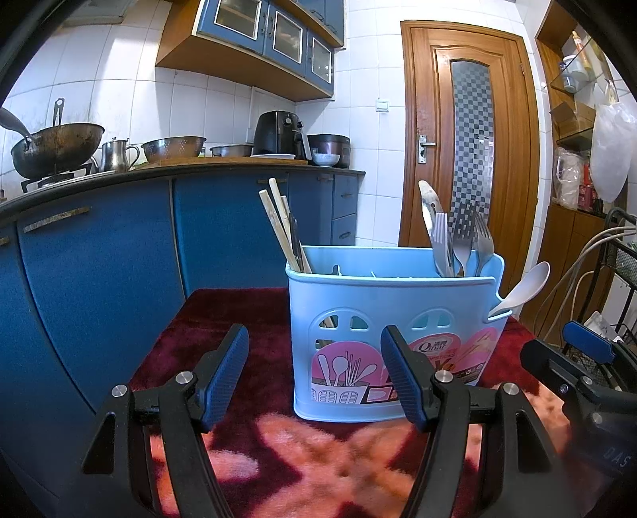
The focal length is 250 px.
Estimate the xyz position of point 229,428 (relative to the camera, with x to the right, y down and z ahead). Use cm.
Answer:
(-7.5, 13.8, 16.4)

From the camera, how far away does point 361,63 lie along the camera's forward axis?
1.208 metres

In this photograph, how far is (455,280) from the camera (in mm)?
135

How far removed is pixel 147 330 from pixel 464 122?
1731 mm

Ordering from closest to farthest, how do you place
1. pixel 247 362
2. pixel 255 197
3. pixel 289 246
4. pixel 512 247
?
pixel 289 246
pixel 247 362
pixel 255 197
pixel 512 247

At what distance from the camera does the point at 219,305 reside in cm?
37.0

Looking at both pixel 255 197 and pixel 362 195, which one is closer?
pixel 255 197

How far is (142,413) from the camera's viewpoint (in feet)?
0.180

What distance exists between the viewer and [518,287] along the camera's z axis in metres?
0.163

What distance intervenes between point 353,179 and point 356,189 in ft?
0.304

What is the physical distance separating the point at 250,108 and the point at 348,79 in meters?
0.698

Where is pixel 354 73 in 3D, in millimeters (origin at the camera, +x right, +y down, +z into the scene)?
(249, -1288, 1257)

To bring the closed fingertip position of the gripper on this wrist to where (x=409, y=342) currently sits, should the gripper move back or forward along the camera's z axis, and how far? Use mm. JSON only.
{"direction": "forward", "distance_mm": 20}

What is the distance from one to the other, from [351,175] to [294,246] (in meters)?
1.357

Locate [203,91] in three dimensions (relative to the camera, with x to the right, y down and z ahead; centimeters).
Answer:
(-56.1, -85.1, 87.7)

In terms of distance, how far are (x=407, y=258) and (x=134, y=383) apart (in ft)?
0.998

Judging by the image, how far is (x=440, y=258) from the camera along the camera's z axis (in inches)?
7.03

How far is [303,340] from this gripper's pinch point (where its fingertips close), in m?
0.032

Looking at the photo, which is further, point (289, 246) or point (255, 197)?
point (255, 197)

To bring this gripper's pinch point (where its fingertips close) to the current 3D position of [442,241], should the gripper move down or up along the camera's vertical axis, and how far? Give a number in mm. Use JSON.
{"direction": "up", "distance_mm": 54}

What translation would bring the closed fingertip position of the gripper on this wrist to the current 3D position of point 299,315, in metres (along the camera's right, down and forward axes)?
(-0.011, -0.004, 0.021)

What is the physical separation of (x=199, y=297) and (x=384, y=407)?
349 millimetres

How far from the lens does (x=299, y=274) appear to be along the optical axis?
0.141 meters

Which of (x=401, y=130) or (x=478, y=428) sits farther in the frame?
(x=401, y=130)

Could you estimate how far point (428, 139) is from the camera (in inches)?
47.72

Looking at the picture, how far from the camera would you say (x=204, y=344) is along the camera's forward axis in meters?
0.275

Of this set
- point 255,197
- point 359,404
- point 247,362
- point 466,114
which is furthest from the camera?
point 466,114
